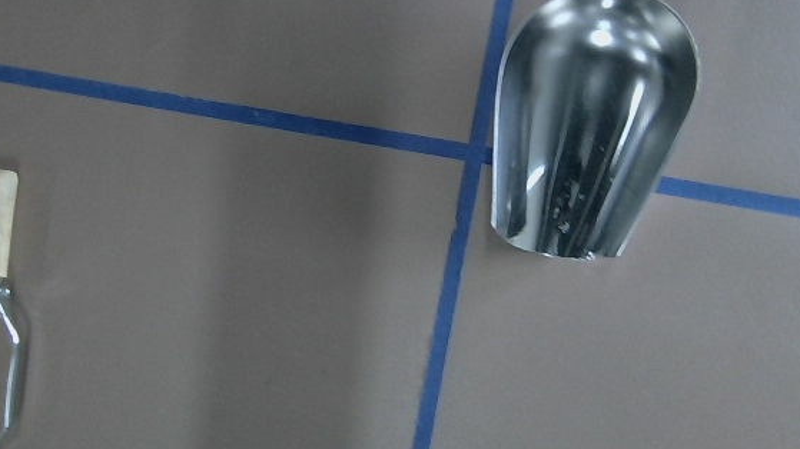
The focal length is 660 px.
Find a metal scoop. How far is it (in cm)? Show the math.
Pixel: (597, 85)
Edge pixels: (545, 4), (698, 70)
Span in the image = √((698 − 545)² + (70 − 4)²) = 167 px
Actual span ≈ 8.0 cm
Distance = focal length × actual span / span in the image = 660 × 8.0 / 167 = 31.6 cm
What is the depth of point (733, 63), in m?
0.364
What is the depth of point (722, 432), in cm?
37.0
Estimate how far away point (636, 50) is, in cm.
32.4
